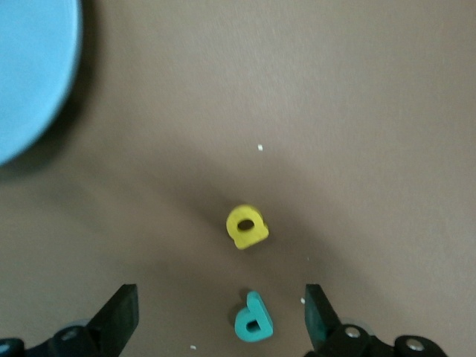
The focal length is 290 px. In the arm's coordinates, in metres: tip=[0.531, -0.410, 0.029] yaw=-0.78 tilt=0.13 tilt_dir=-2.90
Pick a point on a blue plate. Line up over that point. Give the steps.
Blue plate: at (40, 30)
Where the gripper would land: (228, 261)
Error right in the picture ~ -0.110 m
Error up in the picture ~ 0.151 m
Picture right, in the arm's axes = (cos(yaw), sin(yaw)) = (cos(-0.78), sin(-0.78)) = (0.711, -0.703)
Picture up, in the arm's axes = (-sin(yaw), cos(yaw)) = (0.703, 0.711)
Move = error right * picture right + error up * picture up = -0.110 * (0.711, -0.703) + 0.151 * (0.703, 0.711) = (0.028, 0.185) m
New position = tip + move = (0.531, -0.410) + (0.028, 0.185) = (0.559, -0.225) m
Length of the move = sqrt(0.028**2 + 0.185**2) = 0.187 m
Already lined up (within 0.02 m)? 0.187 >= 0.02, so no
